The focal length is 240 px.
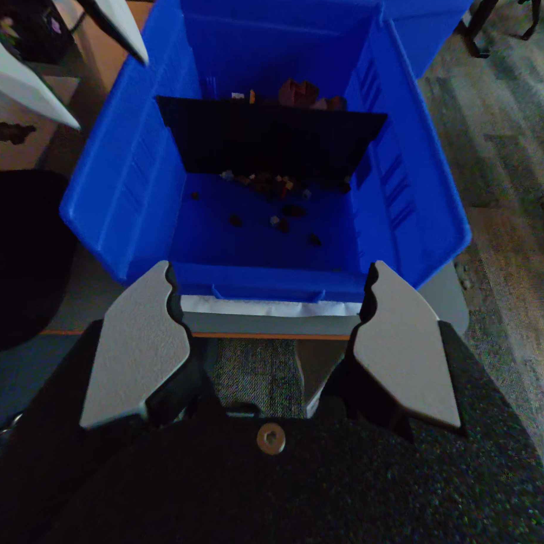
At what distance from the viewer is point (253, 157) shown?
24.1 cm

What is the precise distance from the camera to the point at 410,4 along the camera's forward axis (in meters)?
0.272

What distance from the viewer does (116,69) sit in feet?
1.135

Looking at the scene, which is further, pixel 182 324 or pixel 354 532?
pixel 182 324

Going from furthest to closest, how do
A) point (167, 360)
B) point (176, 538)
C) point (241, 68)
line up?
point (241, 68)
point (167, 360)
point (176, 538)

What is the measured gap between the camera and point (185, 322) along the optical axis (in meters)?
0.212

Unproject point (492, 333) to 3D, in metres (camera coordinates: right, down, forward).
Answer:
(0.838, 0.233, 0.901)

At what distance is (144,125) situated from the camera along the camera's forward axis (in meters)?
0.182

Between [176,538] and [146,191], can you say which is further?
[146,191]

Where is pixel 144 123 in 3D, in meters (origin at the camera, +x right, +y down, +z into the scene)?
(-0.097, -0.113, 0.182)

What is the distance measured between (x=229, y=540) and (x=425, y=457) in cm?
3.8

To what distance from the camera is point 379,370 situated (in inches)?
2.63

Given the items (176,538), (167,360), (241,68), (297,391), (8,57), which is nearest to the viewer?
(176,538)

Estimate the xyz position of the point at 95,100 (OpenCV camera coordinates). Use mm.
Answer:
(-235, -228, 318)

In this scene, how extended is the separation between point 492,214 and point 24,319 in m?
1.572

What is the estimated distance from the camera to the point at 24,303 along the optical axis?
19.6 centimetres

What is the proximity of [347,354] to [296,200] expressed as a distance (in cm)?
21.4

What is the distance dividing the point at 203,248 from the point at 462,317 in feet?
0.837

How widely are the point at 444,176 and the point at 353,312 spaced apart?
0.406 ft

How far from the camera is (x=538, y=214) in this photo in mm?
1127

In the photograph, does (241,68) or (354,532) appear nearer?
(354,532)

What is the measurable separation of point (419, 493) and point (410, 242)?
160 mm

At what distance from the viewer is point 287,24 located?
0.255 metres
